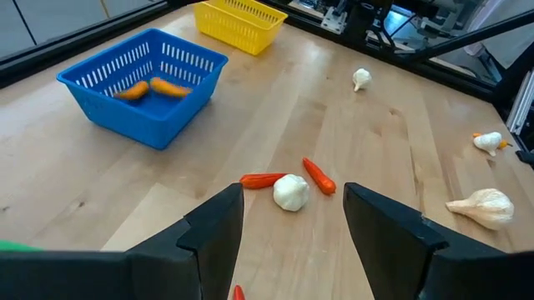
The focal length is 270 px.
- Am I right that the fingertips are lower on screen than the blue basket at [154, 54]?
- yes
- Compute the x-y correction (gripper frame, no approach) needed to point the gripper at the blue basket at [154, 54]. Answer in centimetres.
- left: 16.5 cm, up: 5.6 cm
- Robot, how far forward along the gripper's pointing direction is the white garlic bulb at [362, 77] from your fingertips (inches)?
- 16.0 in
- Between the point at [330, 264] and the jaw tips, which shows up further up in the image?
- the jaw tips
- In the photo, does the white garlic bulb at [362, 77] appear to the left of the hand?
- no
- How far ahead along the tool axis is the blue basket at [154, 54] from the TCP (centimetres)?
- 28.8 cm
